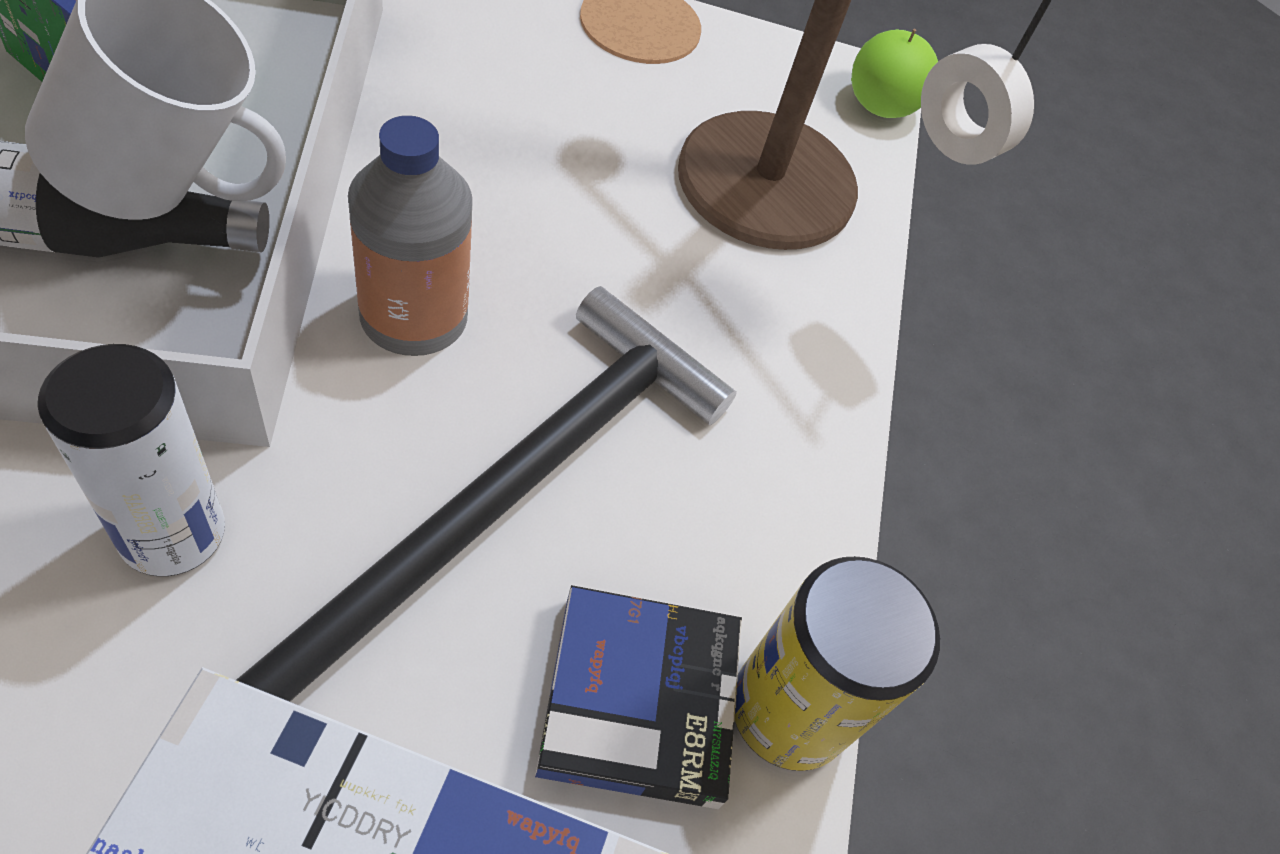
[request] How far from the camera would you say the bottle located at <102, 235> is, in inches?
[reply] Roughly 23.2 inches.
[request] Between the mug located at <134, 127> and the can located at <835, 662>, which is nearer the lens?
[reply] Closer: the can
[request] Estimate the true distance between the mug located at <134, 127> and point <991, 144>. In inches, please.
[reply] Just about 17.6 inches.
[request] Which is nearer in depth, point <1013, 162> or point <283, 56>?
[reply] I'd say point <283, 56>.
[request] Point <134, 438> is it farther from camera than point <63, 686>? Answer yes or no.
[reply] No.
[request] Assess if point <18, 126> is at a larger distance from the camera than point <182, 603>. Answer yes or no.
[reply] Yes.
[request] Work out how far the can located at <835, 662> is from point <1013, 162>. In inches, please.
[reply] Somewhere around 67.4 inches.
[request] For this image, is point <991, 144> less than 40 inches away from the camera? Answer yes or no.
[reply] Yes.
